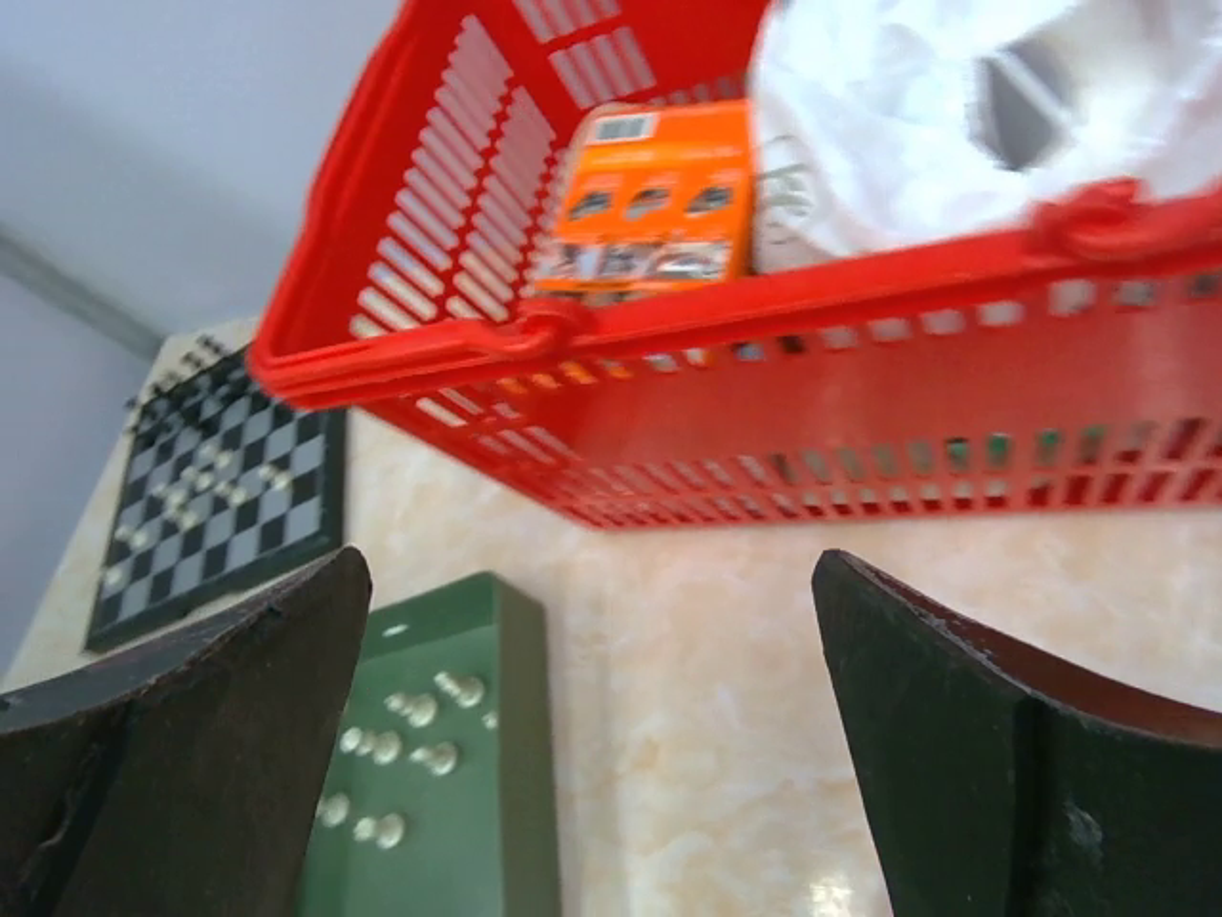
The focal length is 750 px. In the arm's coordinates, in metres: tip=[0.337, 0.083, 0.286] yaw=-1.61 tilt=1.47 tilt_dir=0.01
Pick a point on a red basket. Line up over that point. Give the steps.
Red basket: pixel (802, 444)
Spot straight below the gripper: (848, 794)
Offset right in the image ≈ 0.023 m, ignoring height (the point only appears left of the landing spot because of the viewpoint)
Offset up in the image ≈ 0.118 m
Image right, in the arm's axes = (cos(yaw), sin(yaw)) = (cos(-1.61), sin(-1.61)) = (-0.039, -0.999)
Image up, in the arm's axes = (-sin(yaw), cos(yaw)) = (0.999, -0.039)
Move = offset right × image right + offset up × image up = 0.023 × (-0.039, -0.999) + 0.118 × (0.999, -0.039) = (0.117, -0.028) m
Goal = tip + move = (0.337, 0.083) + (0.117, -0.028) = (0.454, 0.055) m
Distance to move = √(0.117² + (-0.028)²) = 0.120 m
Lined up to begin with (within 0.02 m)? 0.120 ≥ 0.02, so no
